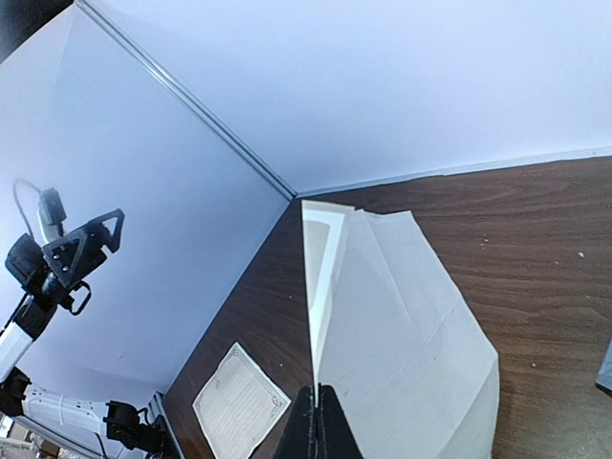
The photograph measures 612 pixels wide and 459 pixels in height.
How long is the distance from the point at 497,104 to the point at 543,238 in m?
0.206

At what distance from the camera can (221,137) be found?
2.953 feet

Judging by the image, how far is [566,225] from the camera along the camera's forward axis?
0.311 metres

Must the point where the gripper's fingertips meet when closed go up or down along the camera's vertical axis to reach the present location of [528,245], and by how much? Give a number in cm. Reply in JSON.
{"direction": "up", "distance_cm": 3.2}

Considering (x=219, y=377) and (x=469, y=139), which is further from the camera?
(x=219, y=377)

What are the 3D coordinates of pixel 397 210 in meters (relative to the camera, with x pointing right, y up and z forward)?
(0.159, 0.030, 0.579)

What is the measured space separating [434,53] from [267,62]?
340mm

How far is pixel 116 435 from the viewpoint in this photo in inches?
19.36

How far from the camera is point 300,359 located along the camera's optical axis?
0.500 metres

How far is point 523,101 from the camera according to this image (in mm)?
367

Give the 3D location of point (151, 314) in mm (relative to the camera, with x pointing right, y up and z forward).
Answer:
(-424, -231, 776)

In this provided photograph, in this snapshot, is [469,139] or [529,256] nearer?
[529,256]

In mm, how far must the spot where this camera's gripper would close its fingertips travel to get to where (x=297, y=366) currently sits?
434

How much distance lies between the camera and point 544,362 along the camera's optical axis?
24.3 cm

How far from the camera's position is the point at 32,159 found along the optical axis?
598 millimetres

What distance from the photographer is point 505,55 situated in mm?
332

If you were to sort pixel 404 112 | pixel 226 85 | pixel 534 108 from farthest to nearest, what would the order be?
pixel 226 85 → pixel 404 112 → pixel 534 108

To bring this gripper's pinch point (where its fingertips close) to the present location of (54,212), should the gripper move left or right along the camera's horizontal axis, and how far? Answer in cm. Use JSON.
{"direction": "left", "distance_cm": 38.6}

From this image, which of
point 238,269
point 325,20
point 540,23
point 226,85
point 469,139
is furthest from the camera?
point 238,269

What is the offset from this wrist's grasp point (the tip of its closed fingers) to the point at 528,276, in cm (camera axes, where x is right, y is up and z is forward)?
(25.2, -0.3, 22.4)

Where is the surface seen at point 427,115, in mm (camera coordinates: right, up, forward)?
(196, 187, 496)

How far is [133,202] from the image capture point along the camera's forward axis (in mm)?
762

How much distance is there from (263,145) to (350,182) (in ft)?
0.884

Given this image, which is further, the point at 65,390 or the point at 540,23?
the point at 65,390

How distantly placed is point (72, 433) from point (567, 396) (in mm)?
1065

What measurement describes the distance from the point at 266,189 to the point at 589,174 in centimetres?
84.6

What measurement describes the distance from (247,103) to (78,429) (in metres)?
0.999
